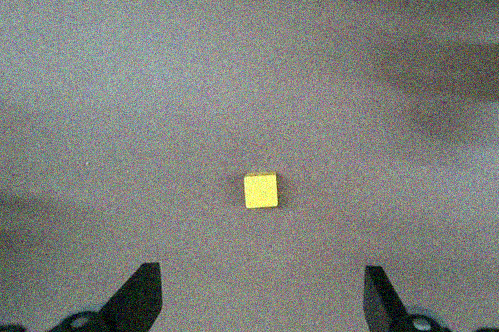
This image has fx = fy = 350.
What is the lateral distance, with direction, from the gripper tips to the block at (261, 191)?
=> Centering the tool tip on the block at (261, 191) calls for a sideways translation of 28 mm to the left.
